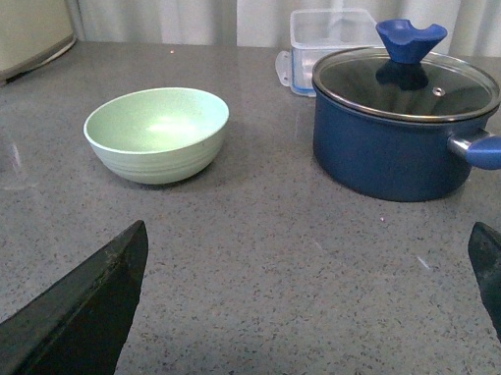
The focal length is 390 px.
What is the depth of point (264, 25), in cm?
70.6
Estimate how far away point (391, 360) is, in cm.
21.9
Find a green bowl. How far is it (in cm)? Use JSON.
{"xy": [155, 134], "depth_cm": 41.5}
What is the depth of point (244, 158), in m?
0.399
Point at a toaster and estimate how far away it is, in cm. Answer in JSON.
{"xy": [11, 16], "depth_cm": 55.8}
